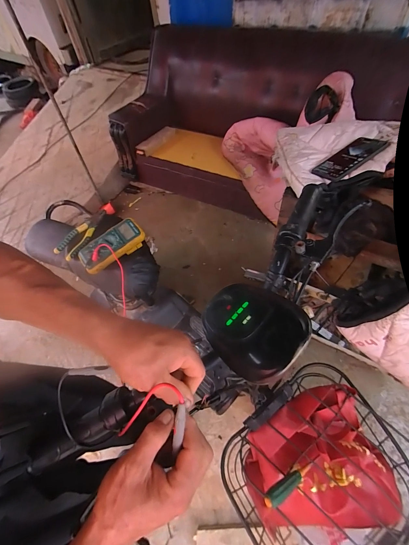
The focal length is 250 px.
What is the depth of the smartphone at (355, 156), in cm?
59.8
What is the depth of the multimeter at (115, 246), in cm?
73.5
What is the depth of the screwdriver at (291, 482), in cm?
45.1
